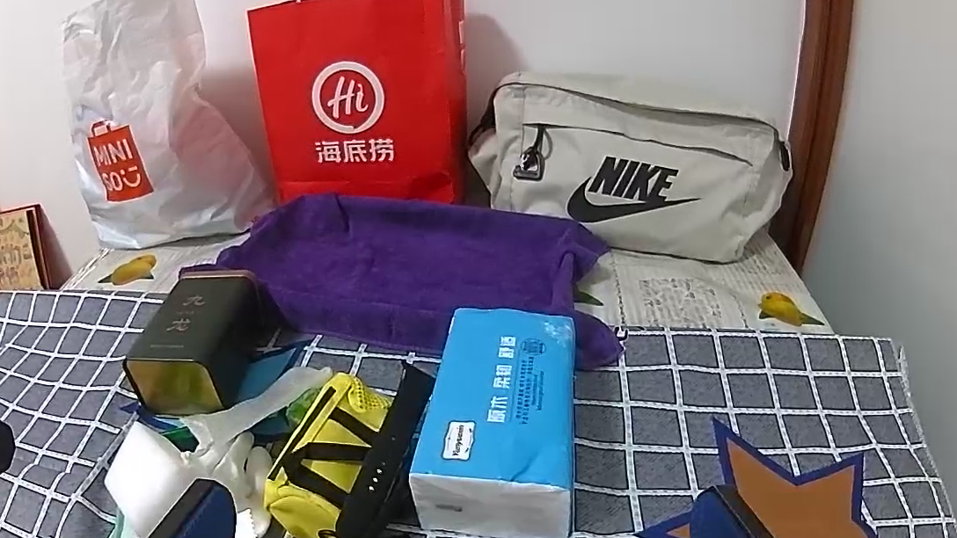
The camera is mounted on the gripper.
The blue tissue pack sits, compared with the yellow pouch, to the right in the photo.
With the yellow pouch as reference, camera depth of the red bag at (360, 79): farther.
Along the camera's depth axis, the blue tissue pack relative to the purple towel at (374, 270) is closer.
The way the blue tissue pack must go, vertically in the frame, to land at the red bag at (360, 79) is up.
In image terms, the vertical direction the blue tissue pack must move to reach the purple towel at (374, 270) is up.
